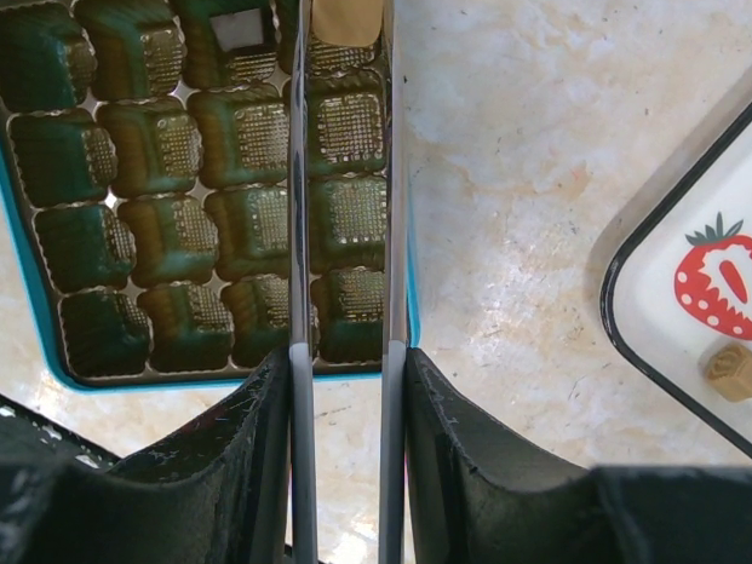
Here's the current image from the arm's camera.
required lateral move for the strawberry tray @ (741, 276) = right
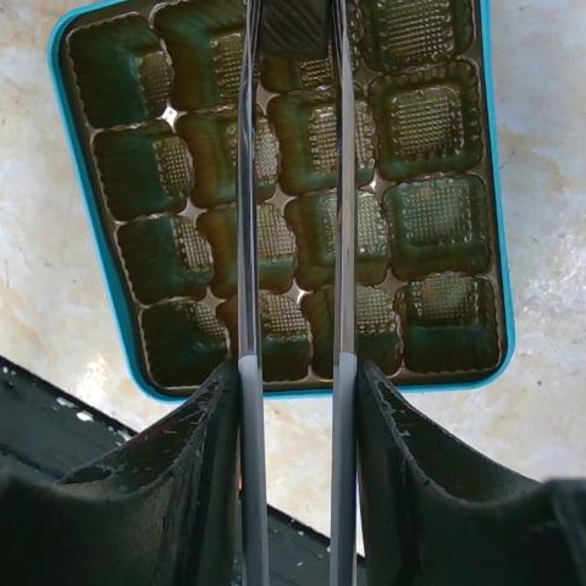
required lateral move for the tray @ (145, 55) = left
